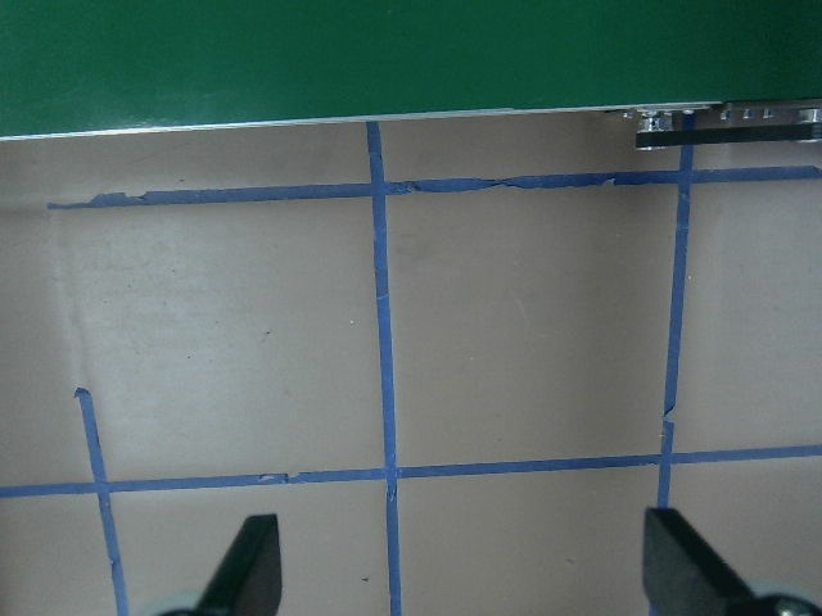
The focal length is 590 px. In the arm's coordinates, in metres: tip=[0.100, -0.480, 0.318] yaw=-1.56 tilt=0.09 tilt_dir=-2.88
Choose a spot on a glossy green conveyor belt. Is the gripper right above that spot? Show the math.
Glossy green conveyor belt: pixel (90, 64)
Going straight down, the gripper lands at: (421, 311)
Gap right in the image ≈ -0.200 m
Gap up in the image ≈ 0.173 m
Image right, in the arm's axes = (cos(yaw), sin(yaw)) = (cos(-1.56), sin(-1.56)) = (0.011, -1.000)
Image up, in the arm's axes = (-sin(yaw), cos(yaw)) = (1.000, 0.011)
Move = gap right * image right + gap up * image up = -0.200 * (0.011, -1.000) + 0.173 * (1.000, 0.011) = (0.171, 0.202) m
New position = tip + move = (0.100, -0.480) + (0.171, 0.202) = (0.271, -0.278) m
Distance to move = sqrt(0.171^2 + 0.202^2) = 0.265 m
Lined up (within 0.02 m)? 0.265 >= 0.02, so no
